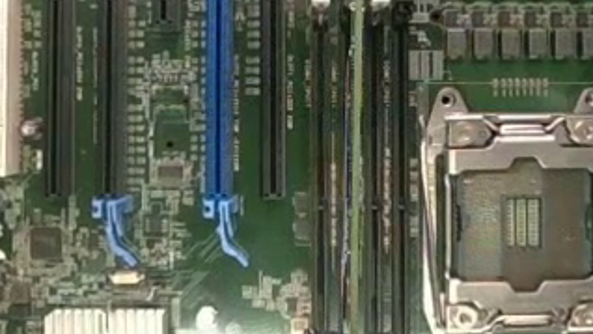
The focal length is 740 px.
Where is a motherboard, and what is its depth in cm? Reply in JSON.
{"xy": [256, 103], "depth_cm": 28.3}
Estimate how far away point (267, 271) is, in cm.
28.1
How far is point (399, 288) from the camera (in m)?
0.281
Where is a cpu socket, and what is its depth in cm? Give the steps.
Location: (526, 241)
Endpoints: (527, 114), (527, 333)
Span in the image = 333 - 114 = 219 px
Actual span ≈ 8.3 cm
Depth = focal length * actual span / span in the image = 740 * 8.3 / 219 = 28.0 cm
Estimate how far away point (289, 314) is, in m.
0.281
